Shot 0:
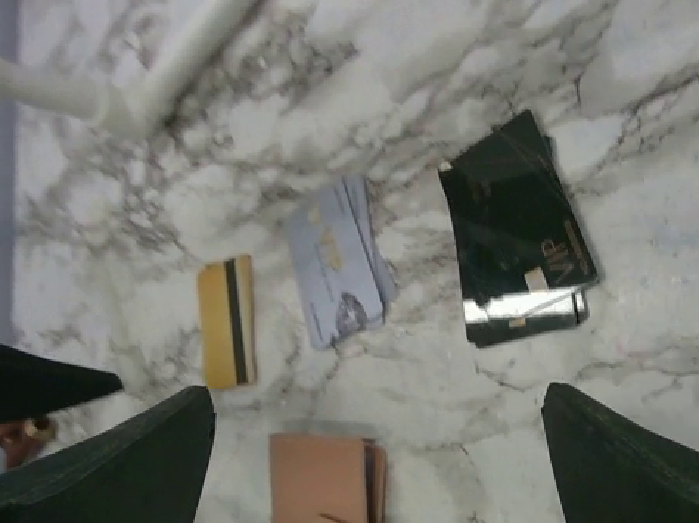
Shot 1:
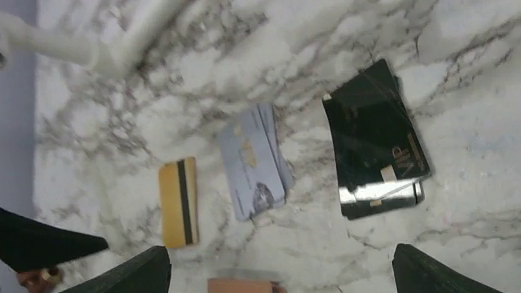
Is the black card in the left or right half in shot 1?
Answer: right
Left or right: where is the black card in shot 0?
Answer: right
